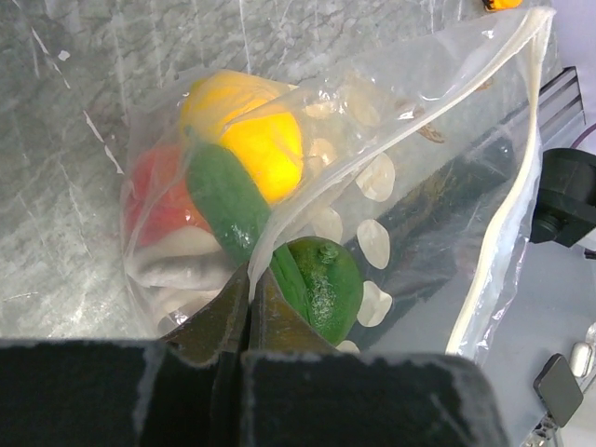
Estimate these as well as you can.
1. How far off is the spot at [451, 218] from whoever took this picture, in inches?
19.2 inches
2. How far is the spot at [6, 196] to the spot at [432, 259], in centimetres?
42.5 centimetres
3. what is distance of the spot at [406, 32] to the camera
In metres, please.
0.427 metres
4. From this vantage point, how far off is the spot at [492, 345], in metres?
0.586 metres
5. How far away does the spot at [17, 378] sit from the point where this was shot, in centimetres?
3.1 centimetres
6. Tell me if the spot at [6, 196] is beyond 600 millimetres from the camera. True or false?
false
